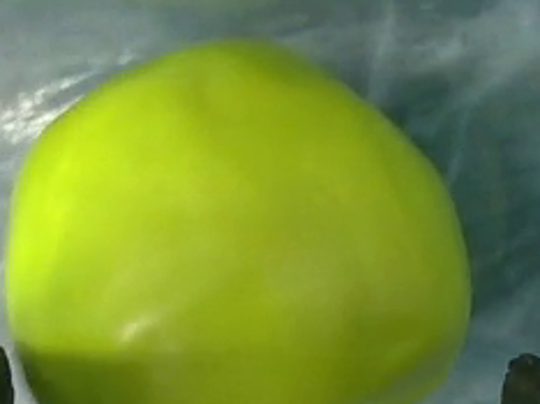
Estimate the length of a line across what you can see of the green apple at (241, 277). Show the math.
Real size ≈ 7.4 cm
Edges: (5, 271), (471, 284)
Size in the image = √((471 − 5)² + (284 − 271)²) = 466 px
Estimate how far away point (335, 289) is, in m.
0.13
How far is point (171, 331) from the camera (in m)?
0.13
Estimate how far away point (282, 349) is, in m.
0.13
